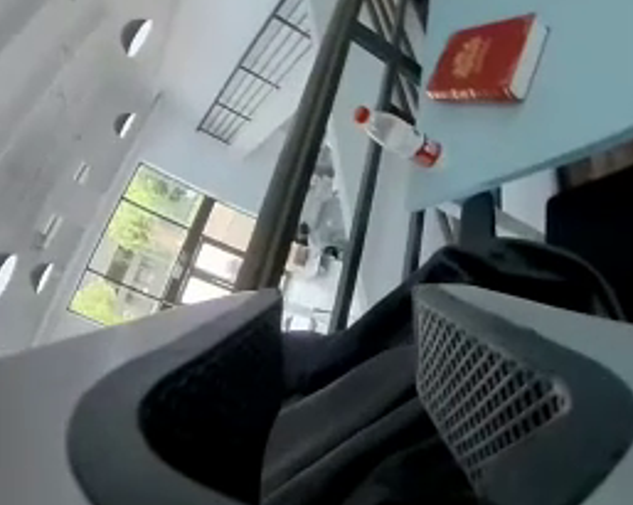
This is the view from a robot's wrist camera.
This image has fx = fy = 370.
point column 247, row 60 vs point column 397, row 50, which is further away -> As for point column 247, row 60 and point column 397, row 50, the farther away is point column 247, row 60.
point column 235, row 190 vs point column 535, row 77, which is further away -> As for point column 235, row 190 and point column 535, row 77, the farther away is point column 235, row 190.
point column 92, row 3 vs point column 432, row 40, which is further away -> As for point column 92, row 3 and point column 432, row 40, the farther away is point column 92, row 3.
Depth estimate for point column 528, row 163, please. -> The distance between the lens and point column 528, row 163 is 534 millimeters.
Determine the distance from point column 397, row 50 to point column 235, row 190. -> A string stretched from point column 397, row 50 to point column 235, row 190 would measure 6949 millimeters.
